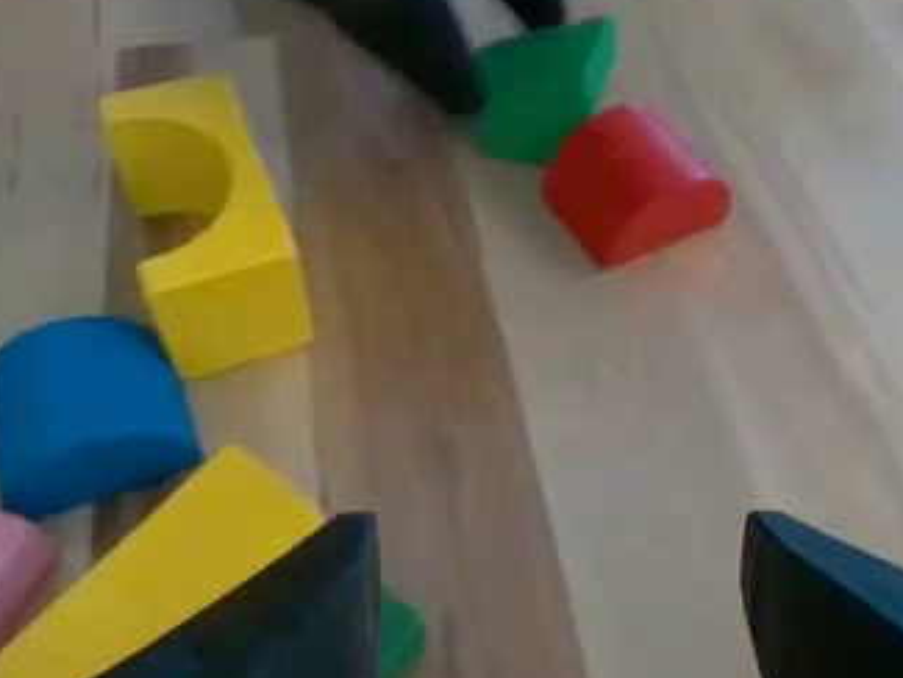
From the camera's viewpoint, should the blue rounded block at (84, 395) be moved right or left to close the sideways gap to the small green block at (545, 68)?
Right
Suppose the small green block at (545, 68) gets towed away from the blue rounded block at (84, 395). Which side of the small green block at (545, 68) is at the front, left or right?
Right
Which has less clearance from the photo's top edge, the small green block at (545, 68) or the red block at (632, 193)?
The small green block
If a level laser beam moves upward across the image from its bottom, which of the small green block at (545, 68) or the blue rounded block at (84, 395) does it cross first?
The blue rounded block
